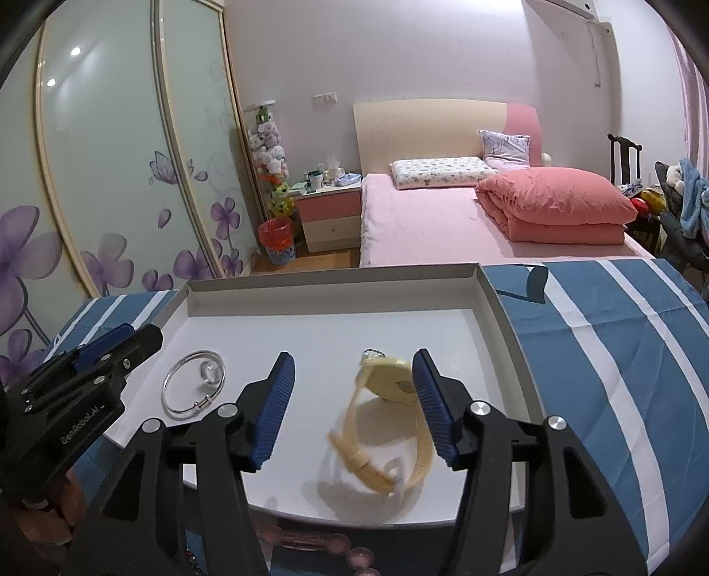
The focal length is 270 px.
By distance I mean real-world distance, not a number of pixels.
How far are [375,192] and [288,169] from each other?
864 millimetres

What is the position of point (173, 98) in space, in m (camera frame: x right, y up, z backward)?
(-1.002, 1.048, -0.982)

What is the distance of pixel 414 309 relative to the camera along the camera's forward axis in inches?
9.83

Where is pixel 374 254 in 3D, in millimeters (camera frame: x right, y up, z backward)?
(73, 121, -996)

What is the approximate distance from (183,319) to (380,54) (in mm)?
2145

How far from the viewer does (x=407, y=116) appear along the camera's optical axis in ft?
5.519

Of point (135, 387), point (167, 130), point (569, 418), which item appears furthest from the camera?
point (167, 130)

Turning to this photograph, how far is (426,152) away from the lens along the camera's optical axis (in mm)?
1803

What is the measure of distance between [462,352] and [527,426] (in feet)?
0.445

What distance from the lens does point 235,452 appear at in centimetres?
6.0

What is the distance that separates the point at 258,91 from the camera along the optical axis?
1634 millimetres

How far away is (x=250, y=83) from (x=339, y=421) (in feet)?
7.717

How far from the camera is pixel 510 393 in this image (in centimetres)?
15.6

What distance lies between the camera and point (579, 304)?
0.703ft

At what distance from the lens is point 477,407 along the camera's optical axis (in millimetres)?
73

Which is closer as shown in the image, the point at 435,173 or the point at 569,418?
the point at 569,418

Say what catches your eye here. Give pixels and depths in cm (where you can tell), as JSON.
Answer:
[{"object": "blue-and-white striped tabletop", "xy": [621, 355]}, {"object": "shallow white tray", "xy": [337, 288], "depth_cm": 26.7}, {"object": "cream watch", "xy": [386, 417], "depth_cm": 16.6}]

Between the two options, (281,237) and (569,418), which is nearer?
(569,418)
